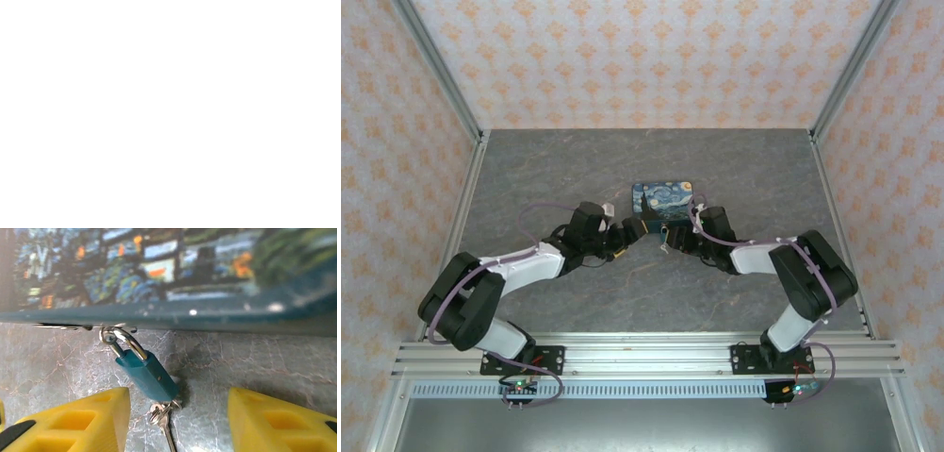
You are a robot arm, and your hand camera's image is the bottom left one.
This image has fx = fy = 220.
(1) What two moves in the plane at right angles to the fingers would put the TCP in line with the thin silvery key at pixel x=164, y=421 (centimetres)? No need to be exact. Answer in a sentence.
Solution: To point right at the thin silvery key at pixel x=164, y=421, I need to shift 1 cm left and 3 cm down.
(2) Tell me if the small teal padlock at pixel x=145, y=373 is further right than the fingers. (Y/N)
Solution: N
